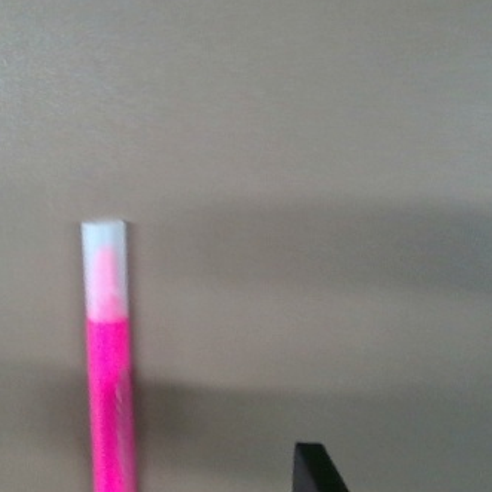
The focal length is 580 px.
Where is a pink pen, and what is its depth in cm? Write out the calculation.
Location: (103, 237)
Endpoints: (90, 392), (130, 391)
Size in the image = √((130 − 90)² + (392 − 391)²) = 40 px
Actual size ≈ 1.5 cm
Distance = focal length × actual size / size in the image = 580 × 1.5 / 40 = 21.8 cm
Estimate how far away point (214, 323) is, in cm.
21.4
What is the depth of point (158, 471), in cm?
22.6
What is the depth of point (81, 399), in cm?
22.3
